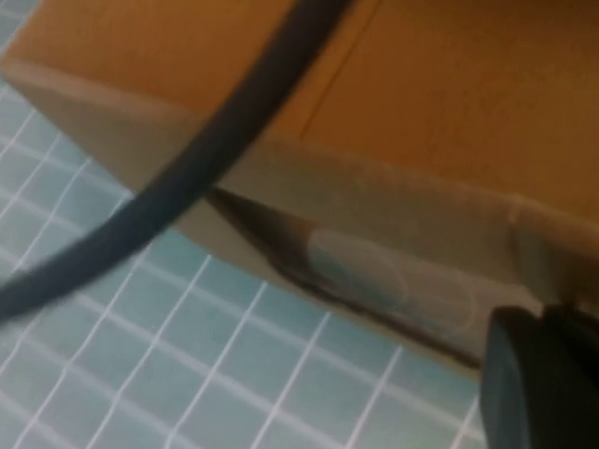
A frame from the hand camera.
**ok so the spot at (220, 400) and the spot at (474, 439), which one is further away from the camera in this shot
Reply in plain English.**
The spot at (220, 400) is further away.

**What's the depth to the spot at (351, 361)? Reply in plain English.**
The camera is 399 mm from the spot at (351, 361).

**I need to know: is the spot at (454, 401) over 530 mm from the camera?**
No.

